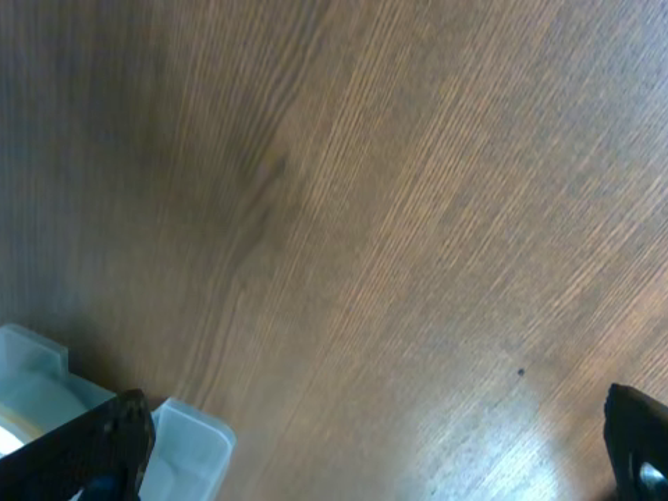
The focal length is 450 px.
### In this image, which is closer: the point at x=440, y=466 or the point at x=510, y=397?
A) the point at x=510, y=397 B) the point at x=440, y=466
A

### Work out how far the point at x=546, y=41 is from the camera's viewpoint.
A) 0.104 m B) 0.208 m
B

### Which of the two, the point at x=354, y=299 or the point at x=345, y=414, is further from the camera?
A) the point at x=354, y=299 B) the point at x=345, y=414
B

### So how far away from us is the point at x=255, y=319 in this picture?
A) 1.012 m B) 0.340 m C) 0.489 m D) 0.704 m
B

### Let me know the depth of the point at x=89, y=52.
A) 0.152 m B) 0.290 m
B

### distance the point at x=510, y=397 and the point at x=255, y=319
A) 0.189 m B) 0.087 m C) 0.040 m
A

